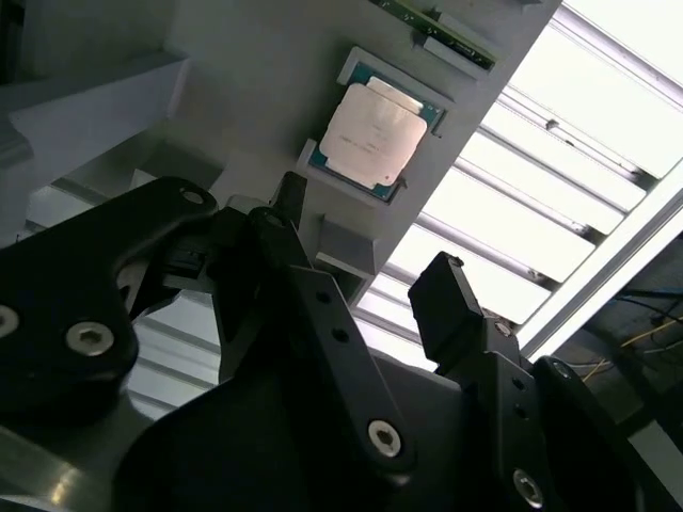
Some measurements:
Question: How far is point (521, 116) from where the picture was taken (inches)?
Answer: Around 8.7 inches.

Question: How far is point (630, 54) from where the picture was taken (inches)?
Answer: Around 8.1 inches.

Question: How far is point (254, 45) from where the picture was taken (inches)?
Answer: Around 7.9 inches.

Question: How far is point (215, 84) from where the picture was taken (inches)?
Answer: Around 8.3 inches.

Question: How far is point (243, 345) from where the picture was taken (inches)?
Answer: Around 3.8 inches.

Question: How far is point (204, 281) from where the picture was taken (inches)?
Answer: Around 4.1 inches.

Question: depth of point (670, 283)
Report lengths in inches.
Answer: Around 48.8 inches.

